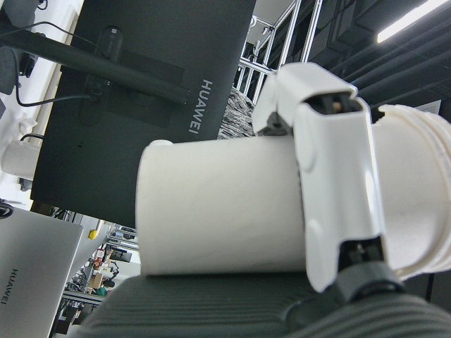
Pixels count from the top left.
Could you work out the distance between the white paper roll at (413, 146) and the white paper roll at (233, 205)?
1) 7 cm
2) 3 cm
1
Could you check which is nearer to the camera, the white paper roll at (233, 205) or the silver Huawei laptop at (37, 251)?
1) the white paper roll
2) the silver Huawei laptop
1
